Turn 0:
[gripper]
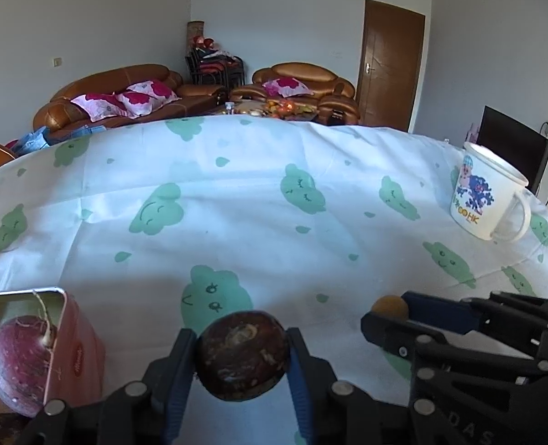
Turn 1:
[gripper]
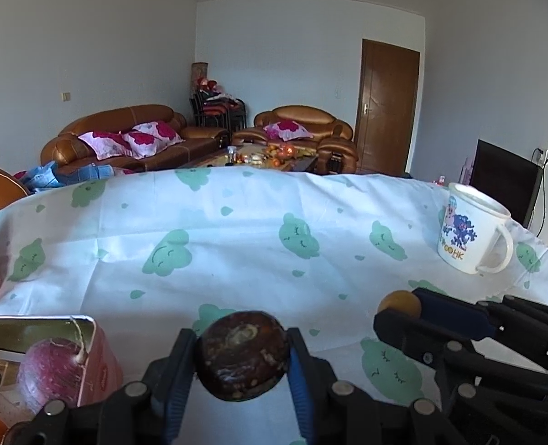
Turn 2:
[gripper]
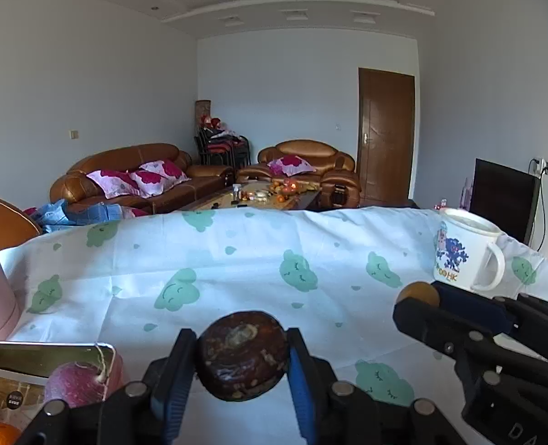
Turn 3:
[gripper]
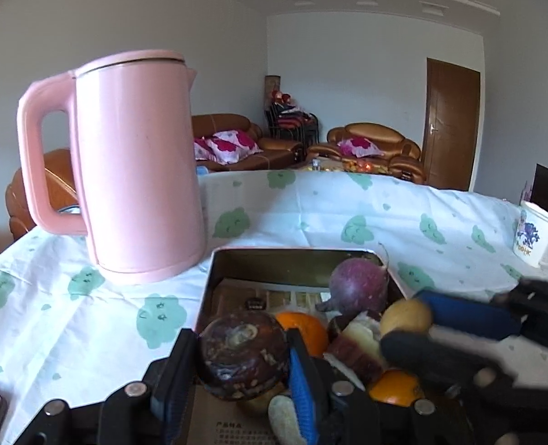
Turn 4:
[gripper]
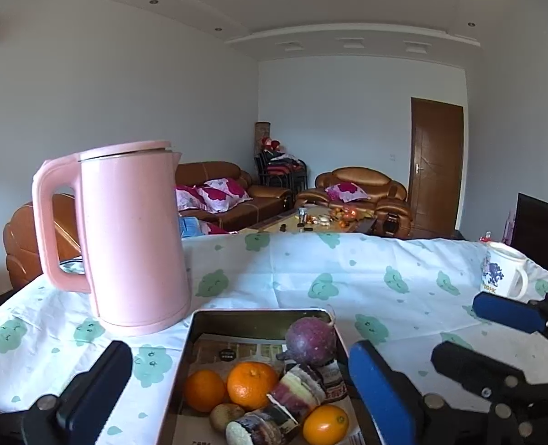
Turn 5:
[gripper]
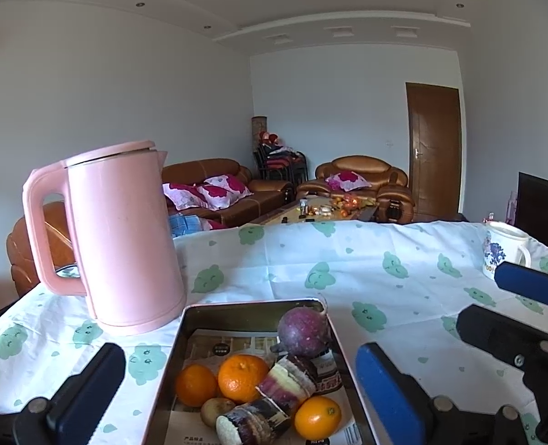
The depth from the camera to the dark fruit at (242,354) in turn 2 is 9 cm.
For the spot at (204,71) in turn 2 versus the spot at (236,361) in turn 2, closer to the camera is the spot at (236,361) in turn 2.
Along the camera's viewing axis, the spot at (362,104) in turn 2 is 387 cm out.
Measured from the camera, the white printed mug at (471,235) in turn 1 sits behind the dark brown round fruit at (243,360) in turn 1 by 20 cm.
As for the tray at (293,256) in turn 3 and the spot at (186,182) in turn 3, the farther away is the spot at (186,182) in turn 3.
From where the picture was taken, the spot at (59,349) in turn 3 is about 16 cm away.
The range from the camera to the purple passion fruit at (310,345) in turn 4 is 24 cm.
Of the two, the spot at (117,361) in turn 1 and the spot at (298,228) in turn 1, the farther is the spot at (298,228) in turn 1.
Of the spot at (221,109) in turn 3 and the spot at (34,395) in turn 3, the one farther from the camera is the spot at (221,109) in turn 3.
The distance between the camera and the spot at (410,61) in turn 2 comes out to 345 cm.
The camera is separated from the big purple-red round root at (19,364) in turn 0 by 6 cm.
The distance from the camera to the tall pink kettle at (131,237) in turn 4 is 28 cm.
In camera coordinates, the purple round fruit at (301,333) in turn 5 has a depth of 24 cm.
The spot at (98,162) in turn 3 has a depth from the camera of 21 cm.
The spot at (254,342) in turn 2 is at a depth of 10 cm.
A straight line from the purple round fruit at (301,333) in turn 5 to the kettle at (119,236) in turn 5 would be 22 cm long.
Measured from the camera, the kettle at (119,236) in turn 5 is 28 cm away.
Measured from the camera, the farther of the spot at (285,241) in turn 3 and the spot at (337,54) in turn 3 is the spot at (337,54) in turn 3.
